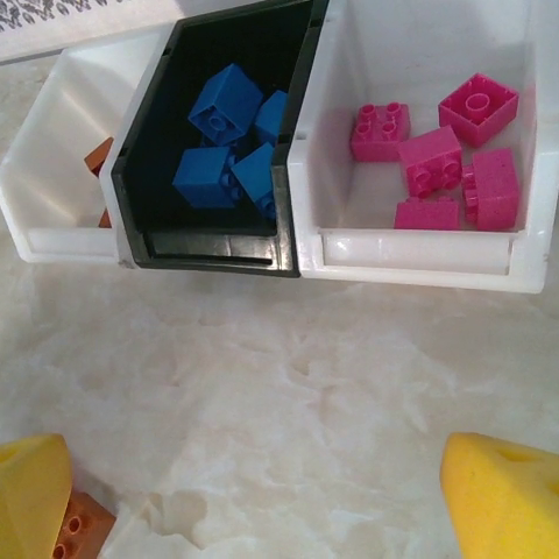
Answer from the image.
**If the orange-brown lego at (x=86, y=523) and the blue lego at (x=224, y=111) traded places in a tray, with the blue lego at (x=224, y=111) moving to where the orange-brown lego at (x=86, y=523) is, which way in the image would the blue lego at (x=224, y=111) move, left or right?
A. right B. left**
B.

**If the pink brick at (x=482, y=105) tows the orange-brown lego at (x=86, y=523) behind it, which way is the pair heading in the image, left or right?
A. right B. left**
A.

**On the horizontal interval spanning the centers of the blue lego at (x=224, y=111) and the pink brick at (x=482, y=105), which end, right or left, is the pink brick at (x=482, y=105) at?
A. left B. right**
B.

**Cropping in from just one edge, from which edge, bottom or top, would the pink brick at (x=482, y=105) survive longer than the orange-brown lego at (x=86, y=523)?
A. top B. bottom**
B.

